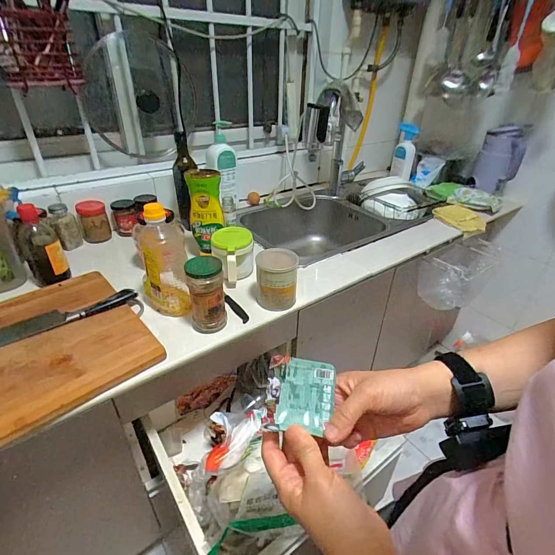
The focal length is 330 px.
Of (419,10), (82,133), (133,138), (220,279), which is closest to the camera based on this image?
(220,279)

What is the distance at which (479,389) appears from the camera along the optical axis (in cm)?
32.7

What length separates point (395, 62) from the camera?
1.329 metres

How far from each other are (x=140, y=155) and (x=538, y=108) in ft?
4.158

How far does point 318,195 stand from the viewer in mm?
1290

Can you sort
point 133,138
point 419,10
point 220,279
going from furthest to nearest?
point 419,10 > point 133,138 > point 220,279

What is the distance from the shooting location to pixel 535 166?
118.9 centimetres

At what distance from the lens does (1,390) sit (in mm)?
495

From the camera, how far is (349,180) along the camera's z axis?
129.7 cm

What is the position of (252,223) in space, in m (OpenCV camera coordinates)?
(-0.089, -0.189, 1.179)

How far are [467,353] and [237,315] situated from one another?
423mm

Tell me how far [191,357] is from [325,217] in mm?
846

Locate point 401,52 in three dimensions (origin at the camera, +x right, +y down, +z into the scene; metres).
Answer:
(0.488, -0.882, 1.313)

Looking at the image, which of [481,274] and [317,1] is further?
[317,1]

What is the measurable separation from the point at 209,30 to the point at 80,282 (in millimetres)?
846

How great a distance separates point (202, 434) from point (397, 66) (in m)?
1.509

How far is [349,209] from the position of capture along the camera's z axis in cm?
127.3

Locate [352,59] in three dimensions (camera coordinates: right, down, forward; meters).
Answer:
(0.268, -0.784, 1.204)

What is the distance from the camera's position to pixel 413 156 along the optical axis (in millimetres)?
1353

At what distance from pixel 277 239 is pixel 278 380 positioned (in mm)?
965

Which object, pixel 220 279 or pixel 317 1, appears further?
pixel 317 1

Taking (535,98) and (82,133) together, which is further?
(535,98)

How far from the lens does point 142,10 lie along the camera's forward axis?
83.1 cm
